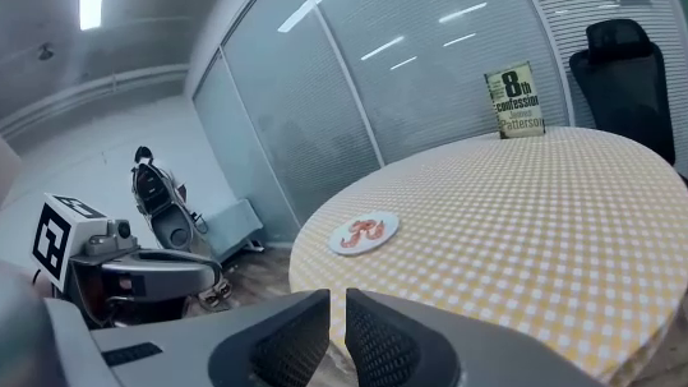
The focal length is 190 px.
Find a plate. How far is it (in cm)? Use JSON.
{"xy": [342, 242], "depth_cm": 39.5}
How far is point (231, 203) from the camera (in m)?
2.30
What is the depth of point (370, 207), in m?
0.53
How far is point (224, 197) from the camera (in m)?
2.44
